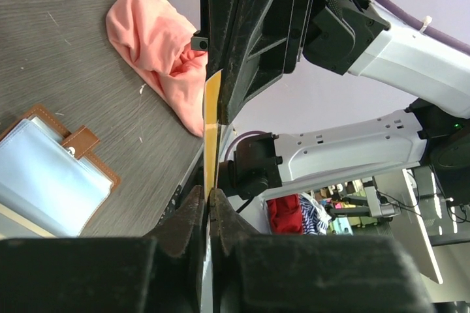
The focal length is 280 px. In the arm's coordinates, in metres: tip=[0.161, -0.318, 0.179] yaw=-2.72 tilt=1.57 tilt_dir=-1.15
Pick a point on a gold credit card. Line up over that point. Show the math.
Gold credit card: pixel (211, 134)
Spot straight below the gripper: (17, 251)
Gap right in the image ≈ -0.025 m (measured in the arm's xy plane; from this camera angle, the point appears right of the landing spot)
Gap up in the image ≈ 0.012 m
Image right, in the arm's axes = (cos(yaw), sin(yaw)) = (cos(-2.72), sin(-2.72)) = (-0.912, -0.409)
Image up, in the arm's axes = (-sin(yaw), cos(yaw)) = (0.409, -0.912)
Move = gap right * image right + gap up * image up = -0.025 * (-0.912, -0.409) + 0.012 * (0.409, -0.912) = (0.028, -0.001) m
Target = tip + move = (0.161, -0.318) + (0.028, -0.001) = (0.189, -0.319) m
Length of the move = sqrt(0.028^2 + (-0.001)^2) = 0.028 m
Lined up to begin with (within 0.02 m)? 0.028 >= 0.02, so no
